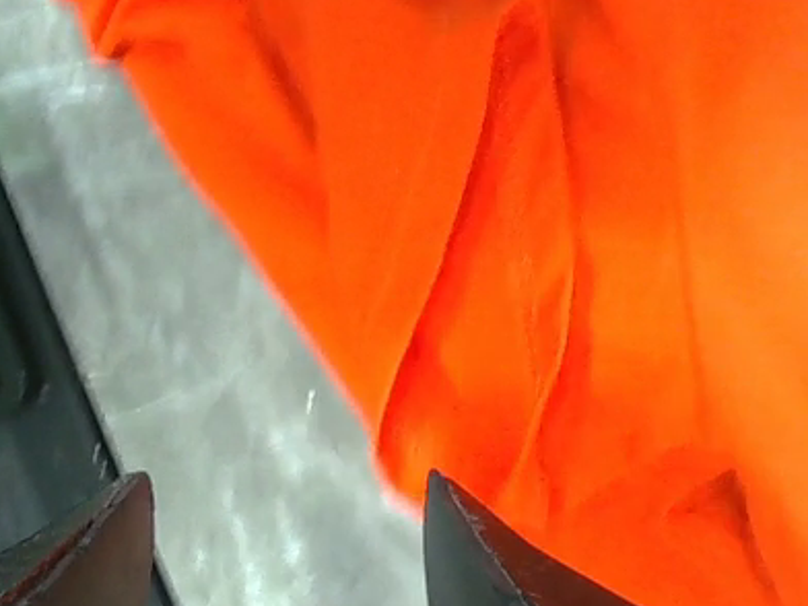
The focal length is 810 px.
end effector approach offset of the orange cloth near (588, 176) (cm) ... 9.0
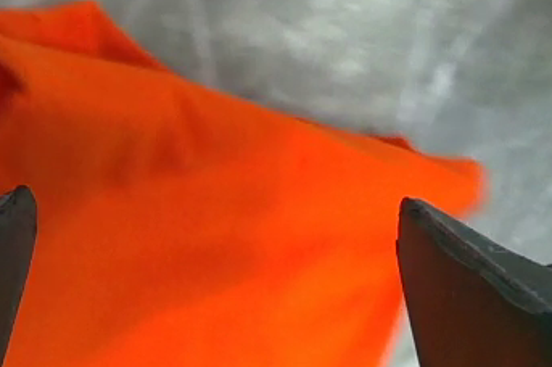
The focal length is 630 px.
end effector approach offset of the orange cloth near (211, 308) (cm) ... 1.8
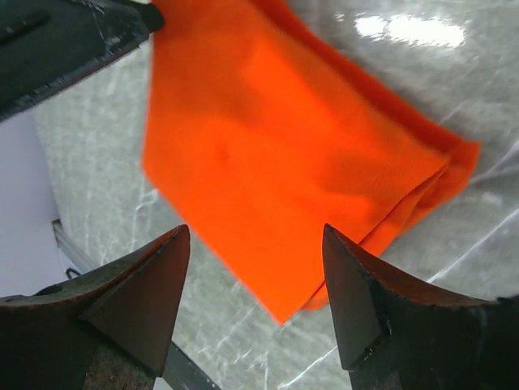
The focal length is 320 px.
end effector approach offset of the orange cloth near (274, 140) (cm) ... 7.6
